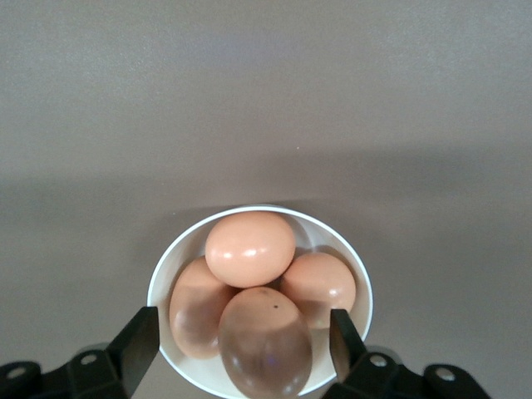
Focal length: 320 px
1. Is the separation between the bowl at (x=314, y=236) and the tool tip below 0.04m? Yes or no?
No
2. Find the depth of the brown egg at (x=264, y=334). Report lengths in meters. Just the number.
0.139
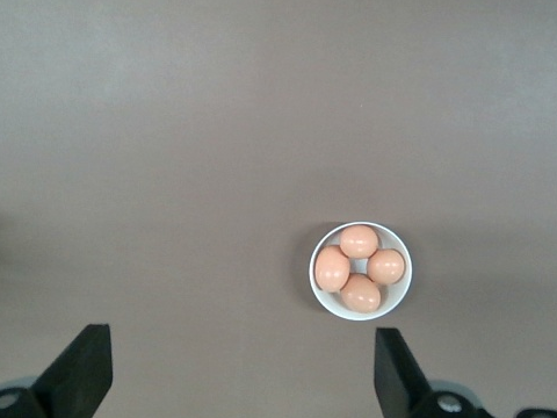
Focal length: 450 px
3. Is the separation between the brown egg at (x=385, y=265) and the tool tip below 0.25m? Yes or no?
No
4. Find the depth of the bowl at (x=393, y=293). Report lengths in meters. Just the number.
0.533
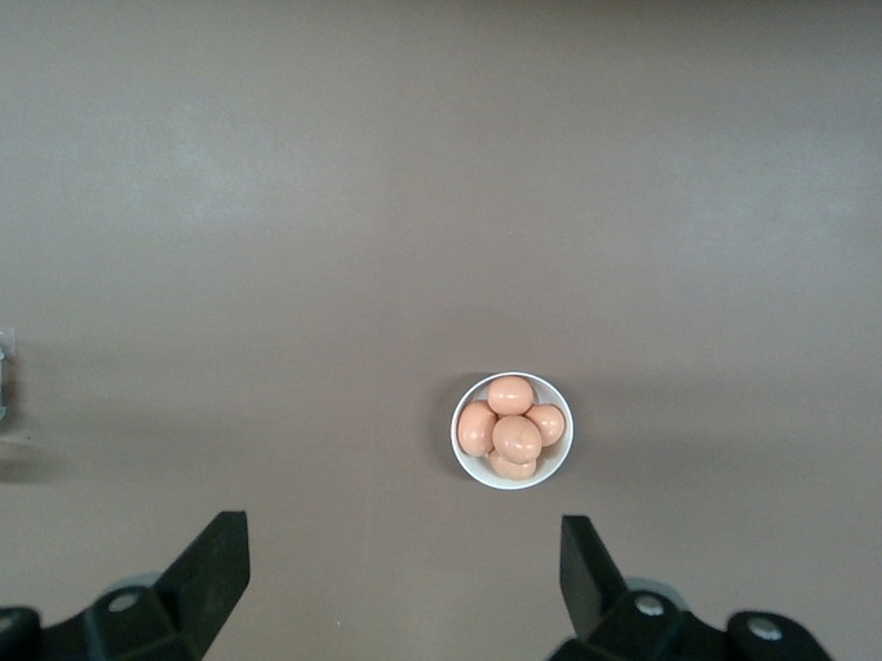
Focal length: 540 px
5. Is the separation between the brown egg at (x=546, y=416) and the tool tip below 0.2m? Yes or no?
No
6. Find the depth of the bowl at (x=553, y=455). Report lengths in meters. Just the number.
0.532
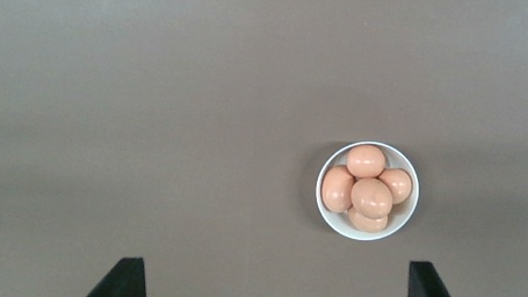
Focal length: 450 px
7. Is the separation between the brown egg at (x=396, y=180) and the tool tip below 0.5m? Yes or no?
Yes
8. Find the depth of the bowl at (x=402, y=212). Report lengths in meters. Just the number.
0.531
